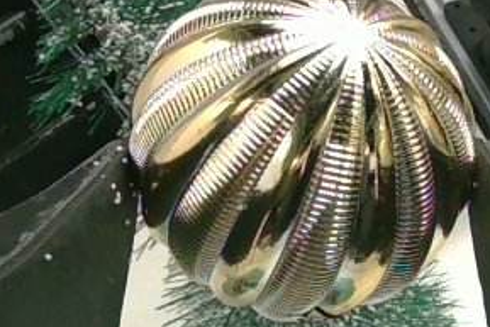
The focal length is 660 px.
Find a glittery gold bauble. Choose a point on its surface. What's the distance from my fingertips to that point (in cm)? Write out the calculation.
Where the fingertips would meet: pixel (307, 158), depth ≈ 14.9 cm
Glittery gold bauble: pixel (300, 143), depth ≈ 12.7 cm
Ahead = object depth - fingertip depth = 12.7 - 14.9 = -2.2 cm
Right of the fingertips ≈ -0.1 cm
Down from the fingertips ≈ -0.6 cm
Total distance = √(ahead² + right² + down²) = √((-2.2)² + (-0.1)² + (-0.6)²) = 2.3 cm
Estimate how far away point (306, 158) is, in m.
0.127
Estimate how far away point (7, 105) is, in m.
0.242
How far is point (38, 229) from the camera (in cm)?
9.5
